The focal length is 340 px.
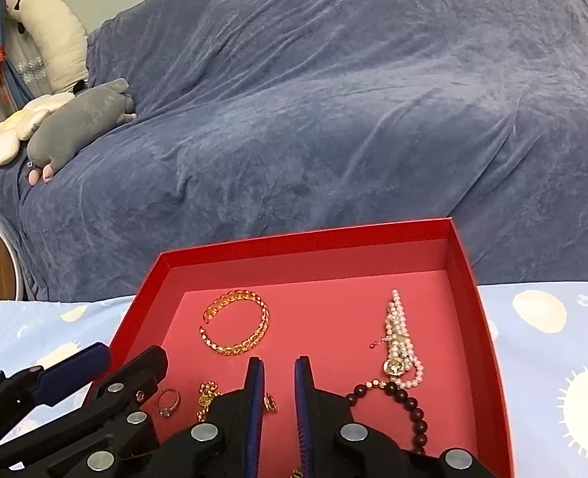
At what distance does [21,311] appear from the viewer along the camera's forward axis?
0.36 m

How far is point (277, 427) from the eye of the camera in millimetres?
186

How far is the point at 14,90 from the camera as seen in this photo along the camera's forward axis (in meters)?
1.09

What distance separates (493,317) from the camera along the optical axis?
0.21 metres

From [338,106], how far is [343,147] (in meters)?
0.10

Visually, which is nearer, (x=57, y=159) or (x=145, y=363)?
(x=145, y=363)

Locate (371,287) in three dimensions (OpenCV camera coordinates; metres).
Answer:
(0.060, 0.037, 0.256)

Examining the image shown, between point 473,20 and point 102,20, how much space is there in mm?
1553

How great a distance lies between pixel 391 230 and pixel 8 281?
123.3 cm

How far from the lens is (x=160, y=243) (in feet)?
2.62

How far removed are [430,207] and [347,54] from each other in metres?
0.52

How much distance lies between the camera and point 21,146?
894 mm

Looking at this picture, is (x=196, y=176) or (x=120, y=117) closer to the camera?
(x=196, y=176)

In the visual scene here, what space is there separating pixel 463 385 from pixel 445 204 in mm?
482

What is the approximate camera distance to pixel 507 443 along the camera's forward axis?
4.01 inches

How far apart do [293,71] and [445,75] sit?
0.41 m

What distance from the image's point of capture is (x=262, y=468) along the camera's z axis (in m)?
0.17

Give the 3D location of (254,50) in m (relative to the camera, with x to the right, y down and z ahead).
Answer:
(-0.108, -0.570, 0.907)

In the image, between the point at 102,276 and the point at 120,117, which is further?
the point at 120,117

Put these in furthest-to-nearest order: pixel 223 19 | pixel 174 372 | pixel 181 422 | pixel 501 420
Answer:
pixel 223 19 > pixel 174 372 > pixel 181 422 > pixel 501 420

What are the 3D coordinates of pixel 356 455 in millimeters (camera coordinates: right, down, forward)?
(15, 48, 65)

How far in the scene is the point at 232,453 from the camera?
0.07 m

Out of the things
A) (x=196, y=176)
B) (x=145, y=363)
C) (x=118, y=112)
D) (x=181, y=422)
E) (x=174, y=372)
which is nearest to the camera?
(x=145, y=363)
